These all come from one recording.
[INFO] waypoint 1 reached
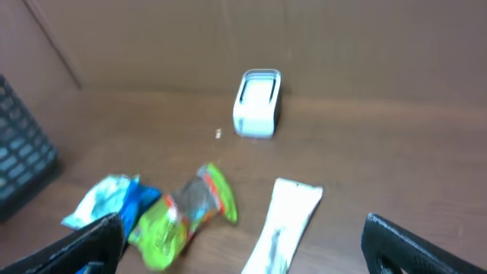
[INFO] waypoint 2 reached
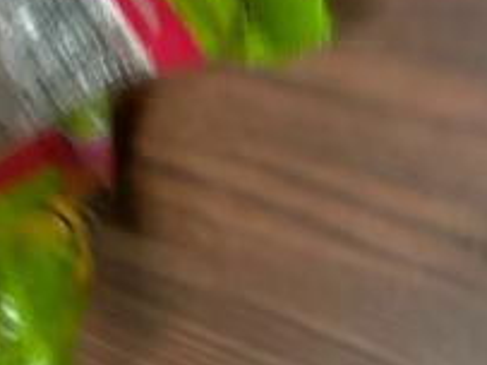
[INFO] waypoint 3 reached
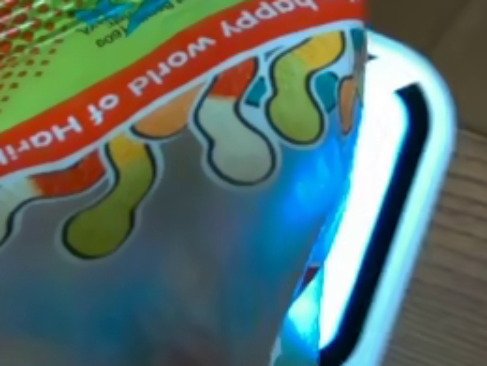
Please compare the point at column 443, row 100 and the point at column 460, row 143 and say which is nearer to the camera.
the point at column 443, row 100

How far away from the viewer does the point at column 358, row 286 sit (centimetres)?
15.7 cm

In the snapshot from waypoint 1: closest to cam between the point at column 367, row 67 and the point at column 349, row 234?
the point at column 349, row 234

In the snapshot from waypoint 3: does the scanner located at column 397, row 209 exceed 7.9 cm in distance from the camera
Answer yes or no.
yes

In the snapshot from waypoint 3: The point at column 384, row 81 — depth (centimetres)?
16.3 cm

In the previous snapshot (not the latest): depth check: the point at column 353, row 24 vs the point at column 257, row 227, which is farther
the point at column 257, row 227

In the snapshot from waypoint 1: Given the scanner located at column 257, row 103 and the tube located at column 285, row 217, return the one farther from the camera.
the scanner

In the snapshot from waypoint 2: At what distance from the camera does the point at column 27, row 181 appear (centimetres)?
17.8 cm

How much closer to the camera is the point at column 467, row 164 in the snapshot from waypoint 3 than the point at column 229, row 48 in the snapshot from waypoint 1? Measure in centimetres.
35.2 cm

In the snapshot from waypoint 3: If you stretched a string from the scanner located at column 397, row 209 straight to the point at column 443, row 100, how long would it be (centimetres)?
3.2 cm

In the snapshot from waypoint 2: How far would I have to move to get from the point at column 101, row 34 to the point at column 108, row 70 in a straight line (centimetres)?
0.6 cm

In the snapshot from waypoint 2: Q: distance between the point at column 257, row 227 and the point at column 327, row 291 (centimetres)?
2.4 cm

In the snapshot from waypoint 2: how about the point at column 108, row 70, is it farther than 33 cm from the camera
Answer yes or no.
no

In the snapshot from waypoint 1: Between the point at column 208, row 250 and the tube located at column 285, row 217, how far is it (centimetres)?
12.6 cm

